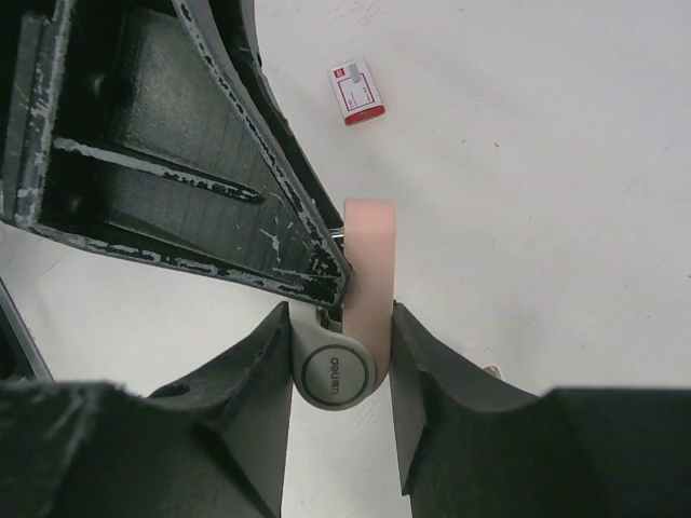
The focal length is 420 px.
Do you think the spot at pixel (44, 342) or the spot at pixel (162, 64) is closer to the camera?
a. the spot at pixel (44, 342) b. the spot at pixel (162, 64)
b
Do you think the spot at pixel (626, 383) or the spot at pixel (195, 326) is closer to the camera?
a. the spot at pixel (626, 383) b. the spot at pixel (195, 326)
a
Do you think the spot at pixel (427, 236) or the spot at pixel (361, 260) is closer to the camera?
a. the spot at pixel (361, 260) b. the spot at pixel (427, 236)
a
